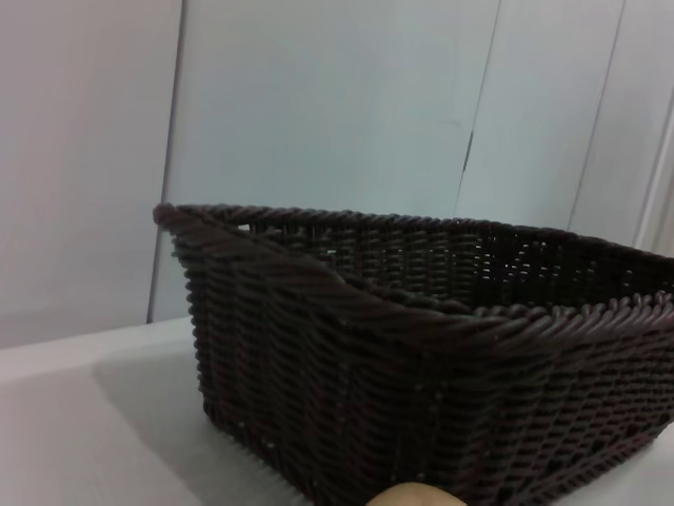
1. Could you estimate how far point (18,322) is from the camera? [centimeters] Just the number.
37.8
2. What's the depth to point (467,292)? [centimeters] Just the number.
51.3
3. Please determine how far apart point (153,433) and point (67,390) are. [centimeters] Just the number.
6.0
4. Which object has the greater depth, point (528,149) or point (153,433)?
point (528,149)
5. Under 36 cm from the camera, point (473,64)?
no
6. does point (48,307) exceed 20 cm in distance from the camera
yes
